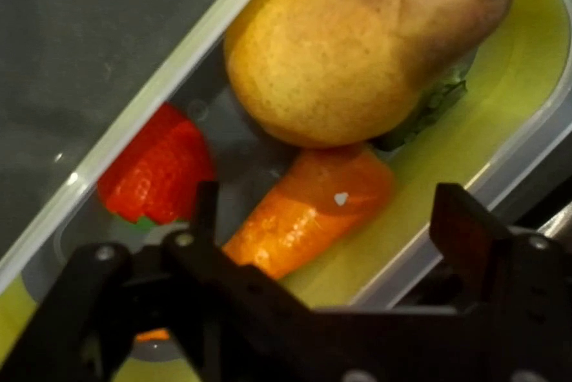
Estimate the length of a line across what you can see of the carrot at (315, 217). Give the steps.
Actual span ≈ 3.3 cm
Edges: (278, 182), (339, 239)
Apparent span = √((339 - 278)² + (239 - 182)²) = 83 px
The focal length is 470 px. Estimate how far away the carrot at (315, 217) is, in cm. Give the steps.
Depth = focal length · actual span / apparent span = 470 · 3.3 / 83 = 18.7 cm
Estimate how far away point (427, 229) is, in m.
0.169
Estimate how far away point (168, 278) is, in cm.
11.2
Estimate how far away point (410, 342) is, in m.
0.088
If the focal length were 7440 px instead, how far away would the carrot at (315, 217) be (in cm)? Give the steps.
Depth = focal length · actual span / apparent span = 7440 · 3.3 / 83 = 295.8 cm
